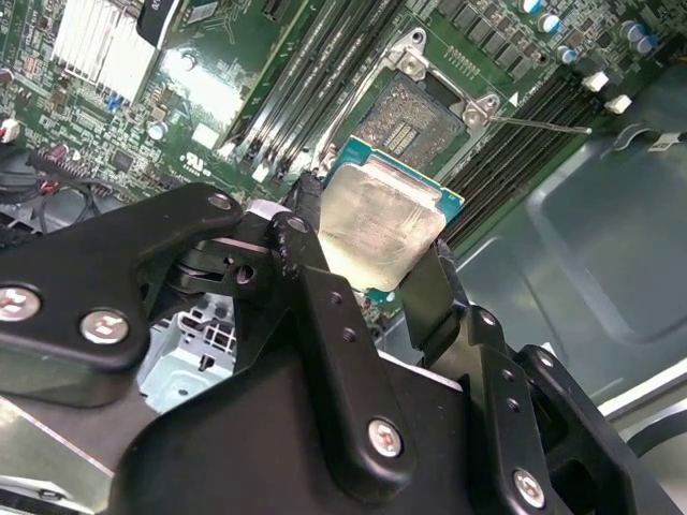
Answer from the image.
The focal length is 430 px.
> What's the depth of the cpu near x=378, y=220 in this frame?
Roughly 142 mm.
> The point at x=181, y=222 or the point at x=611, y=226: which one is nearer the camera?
The point at x=181, y=222.
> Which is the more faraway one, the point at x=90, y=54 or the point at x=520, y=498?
The point at x=90, y=54.
